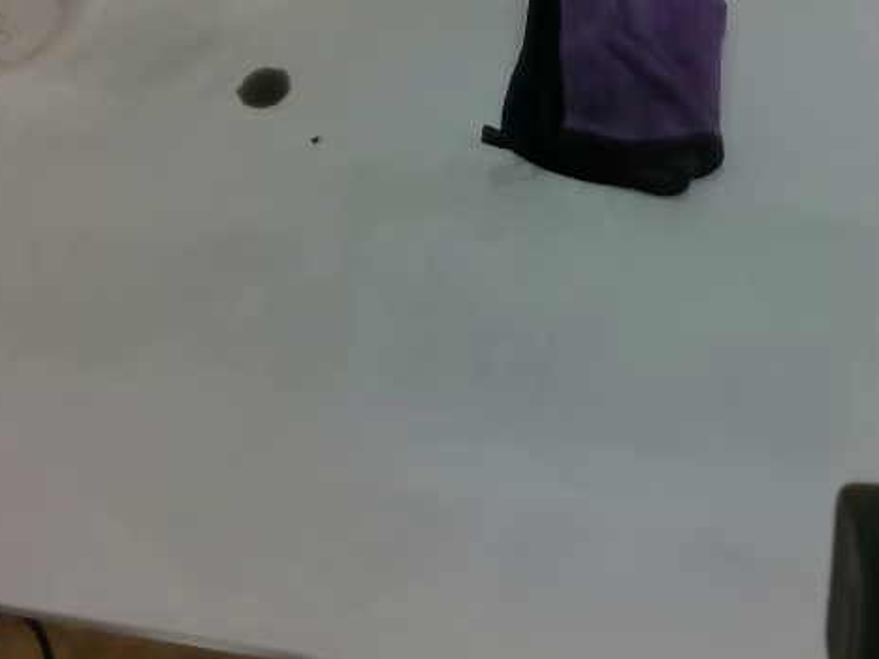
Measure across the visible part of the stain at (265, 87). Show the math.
Real size ≈ 2.7 cm
Opposite edges: (238, 87), (290, 87)
Size in the image = 290 - 238 = 52 px
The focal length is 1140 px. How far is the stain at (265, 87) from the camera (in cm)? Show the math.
Distance = focal length * real size / size in the image = 1140 * 2.7 / 52 = 59.2 cm
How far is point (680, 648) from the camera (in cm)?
45.3
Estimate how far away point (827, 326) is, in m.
0.526
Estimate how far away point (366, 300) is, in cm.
53.2
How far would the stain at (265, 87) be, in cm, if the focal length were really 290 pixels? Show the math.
Distance = focal length * real size / size in the image = 290 * 2.7 / 52 = 15.1 cm
